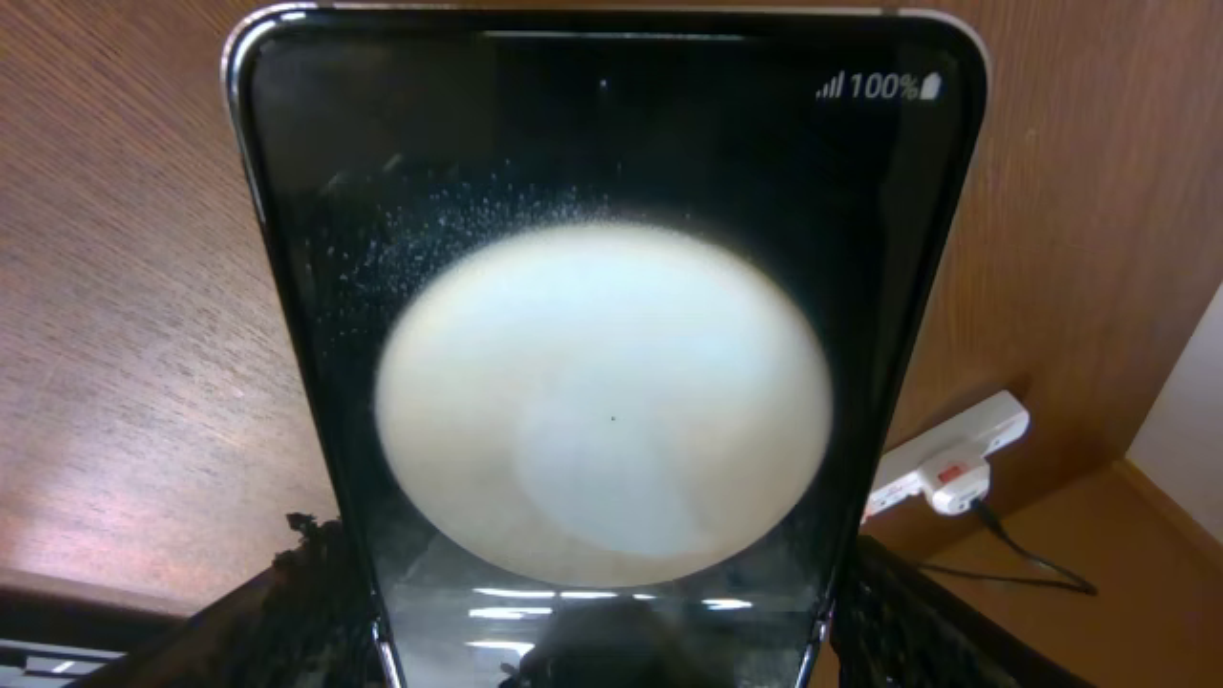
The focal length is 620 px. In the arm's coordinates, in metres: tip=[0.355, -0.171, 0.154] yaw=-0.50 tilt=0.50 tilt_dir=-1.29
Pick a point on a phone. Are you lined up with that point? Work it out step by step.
Phone: pixel (761, 130)
Where the gripper would land: (606, 564)
Offset right in the image ≈ 0.020 m
Offset up in the image ≈ 0.063 m
Image right, in the arm's axes = (cos(yaw), sin(yaw)) = (cos(-0.50), sin(-0.50)) = (0.878, -0.479)
Image up, in the arm's axes = (-sin(yaw), cos(yaw)) = (0.479, 0.878)
Move = offset right × image right + offset up × image up = 0.020 × (0.878, -0.479) + 0.063 × (0.479, 0.878) = (0.048, 0.046) m
Goal = tip + move = (0.355, -0.171) + (0.048, 0.046) = (0.403, -0.125) m
Length of the move = √(0.048² + 0.046²) = 0.066 m
Lined up (within 0.02 m)? 0.066 ≥ 0.02, so no
